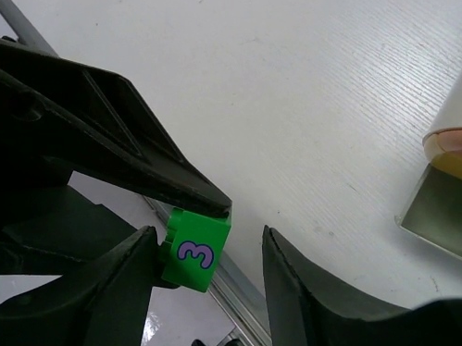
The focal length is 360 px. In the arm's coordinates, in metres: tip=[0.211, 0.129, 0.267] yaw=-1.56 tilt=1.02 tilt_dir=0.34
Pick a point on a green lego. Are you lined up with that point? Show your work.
Green lego: pixel (193, 246)
Going straight down, the gripper lands at: (209, 234)
Offset right in the image ≈ -0.002 m
Offset up in the image ≈ -0.004 m
Image right, in the arm's axes = (cos(yaw), sin(yaw)) = (cos(-1.56), sin(-1.56)) = (0.011, -1.000)
Image up, in the arm's axes = (-sin(yaw), cos(yaw)) = (1.000, 0.011)
Move = offset right × image right + offset up × image up = -0.002 × (0.011, -1.000) + (-0.004) × (1.000, 0.011) = (-0.004, 0.002) m
Goal = tip + move = (0.211, 0.129) + (-0.004, 0.002) = (0.207, 0.131) m
Length of the move = √((-0.004)² + 0.002²) = 0.004 m
Lined up (within 0.02 m)? 0.004 < 0.02, so yes
